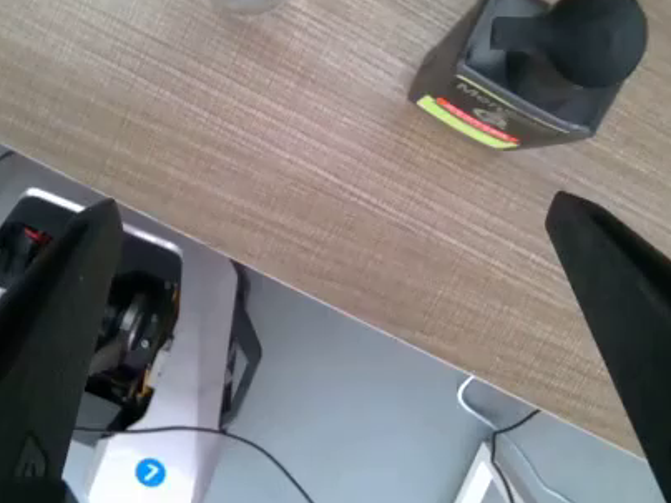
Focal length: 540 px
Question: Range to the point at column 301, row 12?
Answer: 0.30 metres.

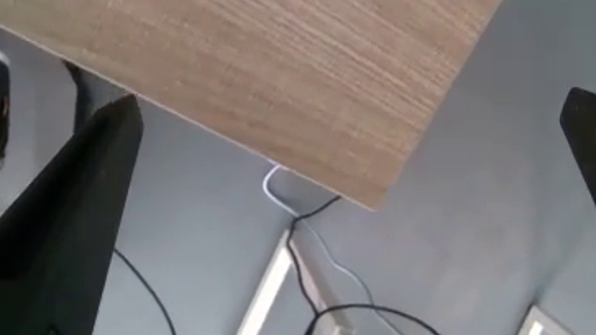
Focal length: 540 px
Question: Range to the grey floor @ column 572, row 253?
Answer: 1.41 metres.

